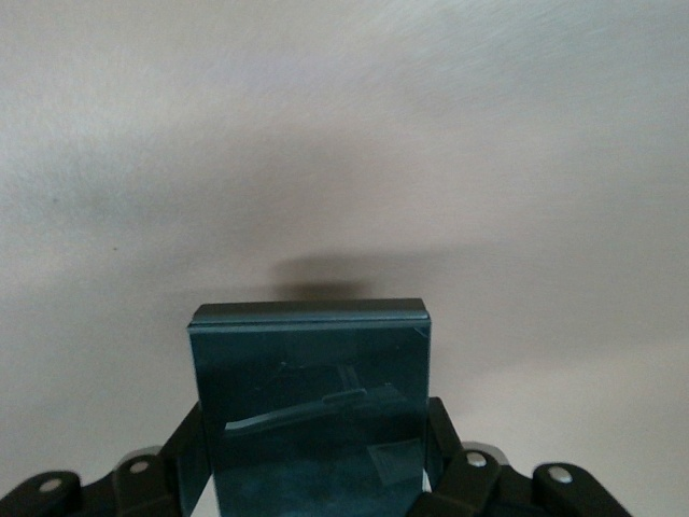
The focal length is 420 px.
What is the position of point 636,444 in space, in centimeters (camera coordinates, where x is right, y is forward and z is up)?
(14.5, 20.7, -9.2)

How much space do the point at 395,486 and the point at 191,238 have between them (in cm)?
11.5

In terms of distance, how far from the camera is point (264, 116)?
146mm

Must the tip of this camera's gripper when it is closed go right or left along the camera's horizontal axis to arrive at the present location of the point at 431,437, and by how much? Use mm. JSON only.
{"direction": "right", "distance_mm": 37}

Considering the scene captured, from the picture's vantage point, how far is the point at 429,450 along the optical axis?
136mm

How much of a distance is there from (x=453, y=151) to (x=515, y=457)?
0.508 ft

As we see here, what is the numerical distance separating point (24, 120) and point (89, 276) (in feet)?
0.196

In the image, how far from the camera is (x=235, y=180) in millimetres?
153

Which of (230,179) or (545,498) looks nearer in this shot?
(545,498)

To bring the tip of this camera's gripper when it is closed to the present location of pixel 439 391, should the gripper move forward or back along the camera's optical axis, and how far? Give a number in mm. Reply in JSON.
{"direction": "forward", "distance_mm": 26}

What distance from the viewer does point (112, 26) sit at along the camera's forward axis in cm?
13.4

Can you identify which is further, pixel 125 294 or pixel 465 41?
pixel 125 294

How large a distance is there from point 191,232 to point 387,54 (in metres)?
0.096

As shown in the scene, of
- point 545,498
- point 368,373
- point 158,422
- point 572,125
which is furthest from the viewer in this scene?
point 158,422

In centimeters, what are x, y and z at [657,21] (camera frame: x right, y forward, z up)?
(10.5, 14.0, 8.1)

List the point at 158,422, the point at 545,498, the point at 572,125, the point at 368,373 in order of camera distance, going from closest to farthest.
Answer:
the point at 545,498
the point at 368,373
the point at 572,125
the point at 158,422

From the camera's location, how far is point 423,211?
160 millimetres

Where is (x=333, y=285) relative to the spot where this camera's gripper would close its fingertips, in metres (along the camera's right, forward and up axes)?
(0.005, 0.006, 0.049)

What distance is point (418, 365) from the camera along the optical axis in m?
0.126

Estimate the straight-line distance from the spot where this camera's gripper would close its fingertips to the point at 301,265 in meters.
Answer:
0.058

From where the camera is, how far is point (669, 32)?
5.58 inches

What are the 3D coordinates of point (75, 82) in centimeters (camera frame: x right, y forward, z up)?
(-9.2, 14.0, 6.0)

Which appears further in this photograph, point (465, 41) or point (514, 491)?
point (465, 41)

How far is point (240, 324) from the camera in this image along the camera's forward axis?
4.81 inches

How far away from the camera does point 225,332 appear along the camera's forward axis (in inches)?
4.80

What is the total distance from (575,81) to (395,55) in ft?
0.212

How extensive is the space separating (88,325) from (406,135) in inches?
5.86
